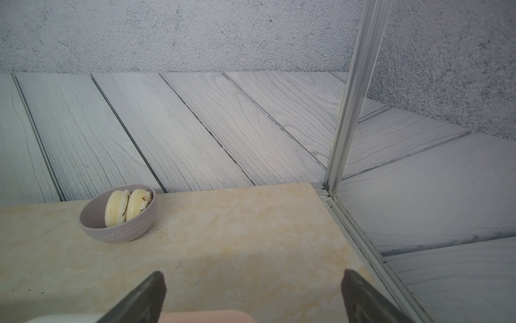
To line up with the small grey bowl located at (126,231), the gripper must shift left.
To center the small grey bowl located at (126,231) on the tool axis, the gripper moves 0.204 meters to the left and 0.120 meters down.
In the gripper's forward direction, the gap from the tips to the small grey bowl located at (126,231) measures 0.150 meters.
